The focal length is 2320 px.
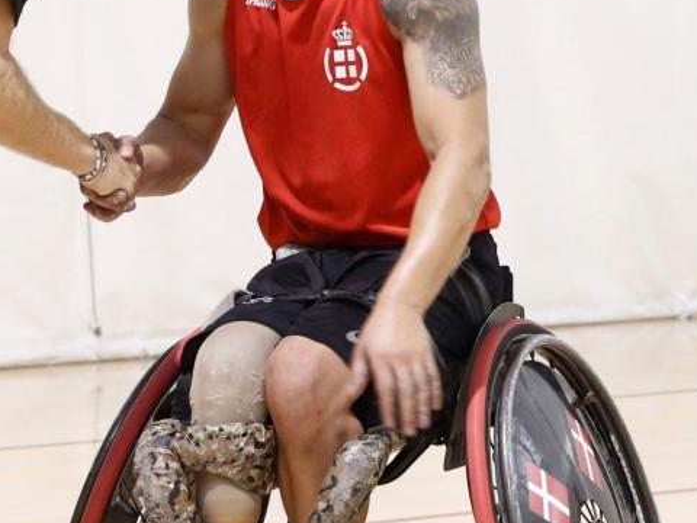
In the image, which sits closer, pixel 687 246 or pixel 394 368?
pixel 394 368

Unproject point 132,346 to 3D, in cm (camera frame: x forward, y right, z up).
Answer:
(757, -70, -28)

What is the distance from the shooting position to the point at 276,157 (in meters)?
2.99

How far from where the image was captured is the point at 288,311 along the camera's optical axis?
2835mm

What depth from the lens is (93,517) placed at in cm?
279

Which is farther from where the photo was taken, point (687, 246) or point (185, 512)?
point (687, 246)

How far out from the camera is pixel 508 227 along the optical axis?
8.19m

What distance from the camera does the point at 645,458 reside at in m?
5.47

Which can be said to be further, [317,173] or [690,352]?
[690,352]

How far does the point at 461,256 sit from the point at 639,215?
18.9 feet

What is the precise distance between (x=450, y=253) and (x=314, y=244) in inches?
11.7

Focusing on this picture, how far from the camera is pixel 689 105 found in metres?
8.50

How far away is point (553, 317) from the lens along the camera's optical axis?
325 inches

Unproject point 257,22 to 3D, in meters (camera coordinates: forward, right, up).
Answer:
(2.99, -0.12, 0.31)

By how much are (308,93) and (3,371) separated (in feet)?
15.1

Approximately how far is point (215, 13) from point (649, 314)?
5.57m

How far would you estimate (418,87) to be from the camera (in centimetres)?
280

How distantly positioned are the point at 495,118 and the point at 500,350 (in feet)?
17.6

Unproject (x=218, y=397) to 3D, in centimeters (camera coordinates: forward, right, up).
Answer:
(271, -15, -16)

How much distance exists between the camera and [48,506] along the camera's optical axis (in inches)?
194

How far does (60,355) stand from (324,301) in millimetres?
4728
